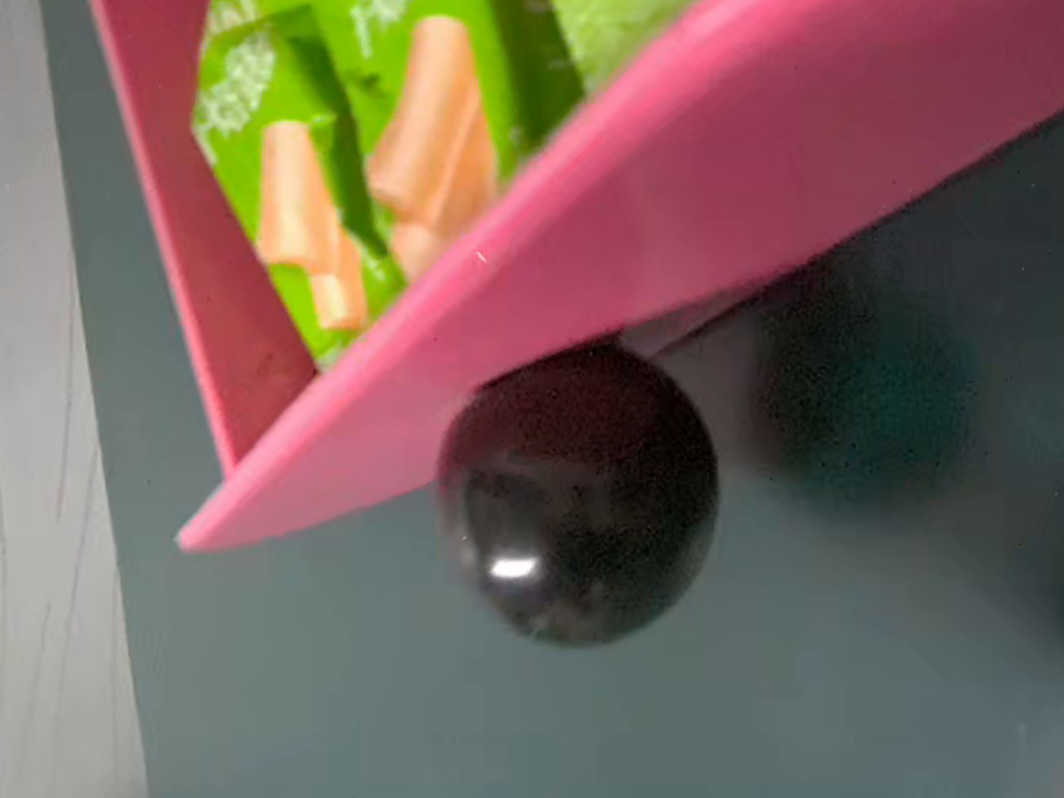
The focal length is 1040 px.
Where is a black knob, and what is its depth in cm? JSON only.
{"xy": [581, 468], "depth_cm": 9.4}
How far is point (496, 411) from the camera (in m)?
0.098
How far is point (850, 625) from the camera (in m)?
0.119
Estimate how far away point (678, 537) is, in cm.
9.9
